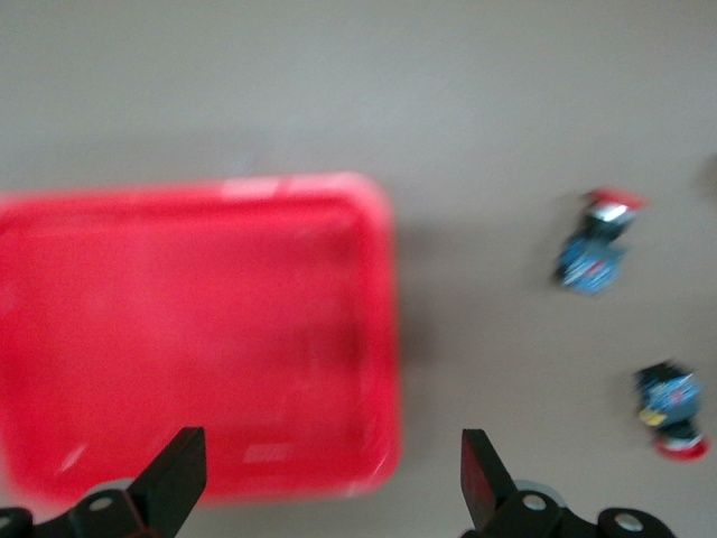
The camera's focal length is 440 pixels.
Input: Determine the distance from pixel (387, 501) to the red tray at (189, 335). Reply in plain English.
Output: The distance of pixel (387, 501) from the red tray at (189, 335) is about 24.9 cm.
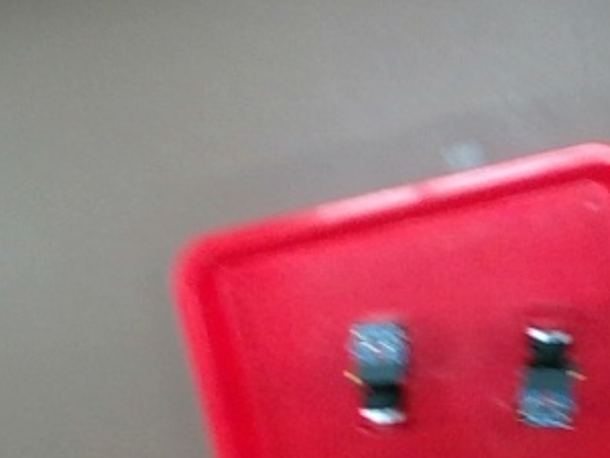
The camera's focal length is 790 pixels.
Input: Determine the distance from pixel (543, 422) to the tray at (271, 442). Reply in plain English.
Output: The distance of pixel (543, 422) from the tray at (271, 442) is about 20.3 cm.
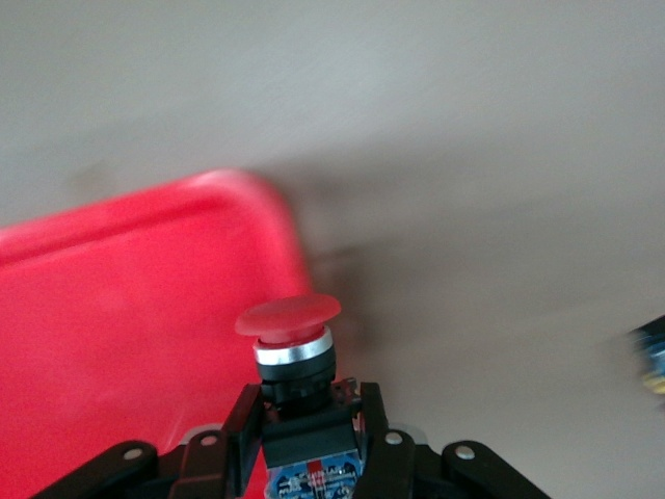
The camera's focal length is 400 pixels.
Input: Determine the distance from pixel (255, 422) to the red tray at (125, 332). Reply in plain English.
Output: The distance of pixel (255, 422) from the red tray at (125, 332) is about 19.1 cm.
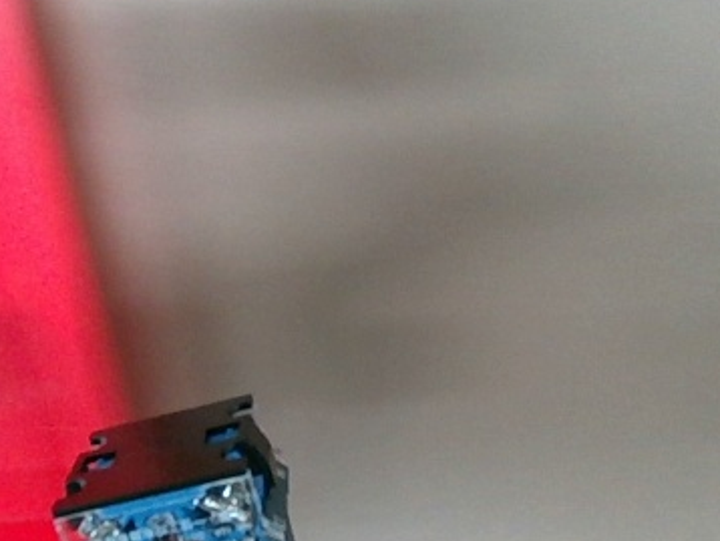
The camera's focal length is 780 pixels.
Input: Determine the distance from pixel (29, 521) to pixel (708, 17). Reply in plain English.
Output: The distance of pixel (29, 521) from pixel (708, 17) is about 30.9 cm.
